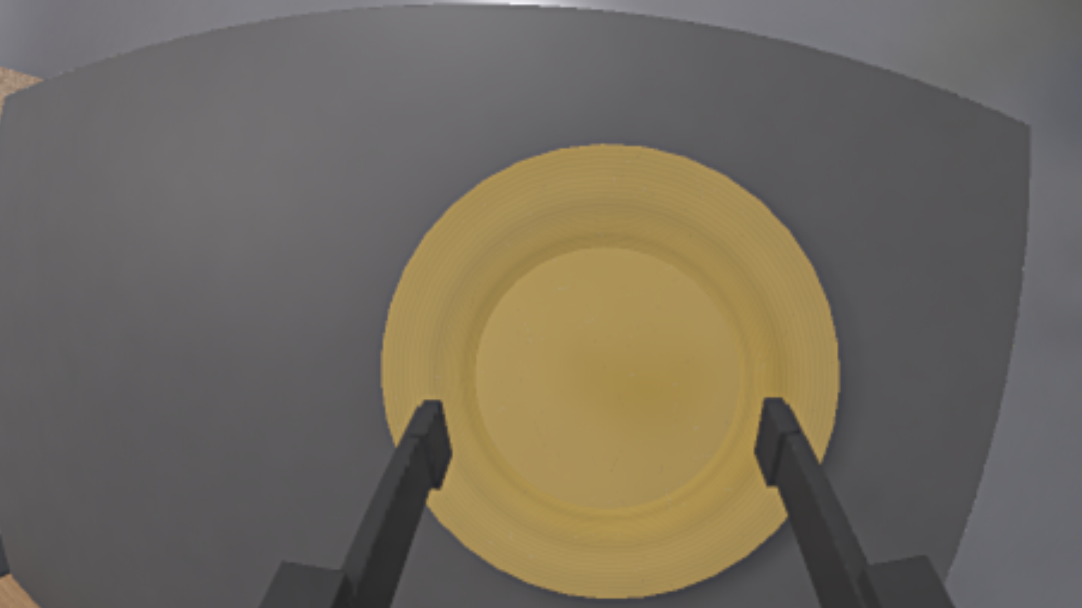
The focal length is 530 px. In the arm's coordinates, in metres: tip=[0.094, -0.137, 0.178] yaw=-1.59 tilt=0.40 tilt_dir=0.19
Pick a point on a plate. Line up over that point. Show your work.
Plate: pixel (609, 367)
Where the gripper would land: (622, 374)
Gap right in the picture ≈ -0.007 m
Gap up in the picture ≈ 0.004 m
Picture right, in the arm's axes = (cos(yaw), sin(yaw)) = (cos(-1.59), sin(-1.59)) = (-0.019, -1.000)
Picture up, in the arm's axes = (-sin(yaw), cos(yaw)) = (1.000, -0.019)
Move = gap right * picture right + gap up * picture up = -0.007 * (-0.019, -1.000) + 0.004 * (1.000, -0.019) = (0.004, 0.007) m
Goal = tip + move = (0.094, -0.137) + (0.004, 0.007) = (0.098, -0.130) m
Distance to move = sqrt(0.004^2 + 0.007^2) = 0.008 m
Lined up before moving (within 0.02 m)? 0.008 < 0.02, so yes
